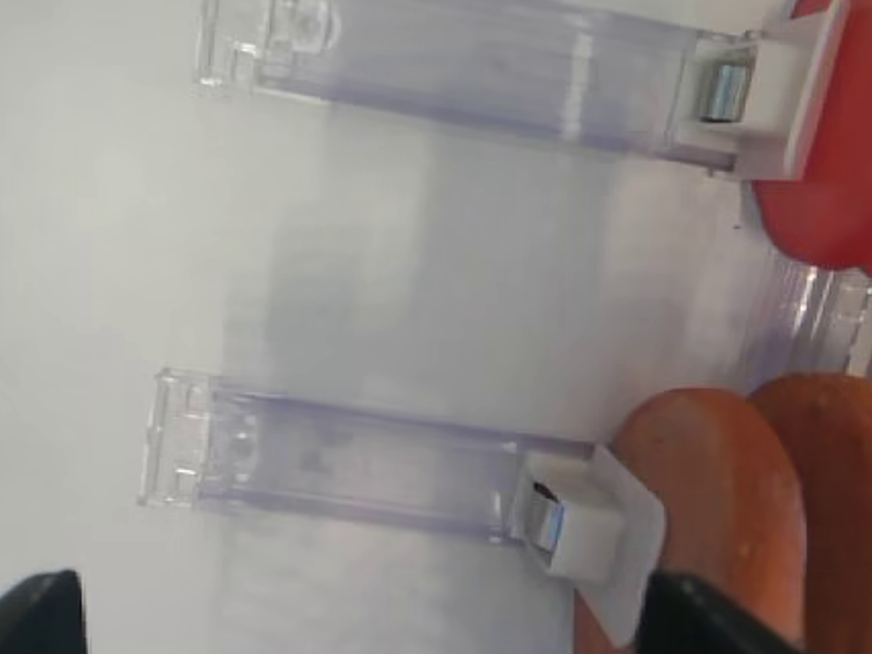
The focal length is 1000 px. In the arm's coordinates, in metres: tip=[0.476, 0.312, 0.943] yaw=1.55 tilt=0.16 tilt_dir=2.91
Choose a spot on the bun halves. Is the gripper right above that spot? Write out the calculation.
Bun halves: pixel (783, 550)
Spot straight below the gripper: (333, 353)
Gap right in the image ≈ 0.089 m
Gap up in the image ≈ -0.024 m
Image right, in the arm's axes = (cos(yaw), sin(yaw)) = (cos(1.55), sin(1.55)) = (0.021, 1.000)
Image up, in the arm's axes = (-sin(yaw), cos(yaw)) = (-1.000, 0.021)
Move = gap right × image right + gap up × image up = 0.089 × (0.021, 1.000) + (-0.024) × (-1.000, 0.021) = (0.026, 0.088) m
Target = tip + move = (0.476, 0.312) + (0.026, 0.088) = (0.502, 0.400) m
Distance to move = √(0.026² + 0.088²) = 0.092 m
Lined up (within 0.02 m)? 0.092 ≥ 0.02, so no
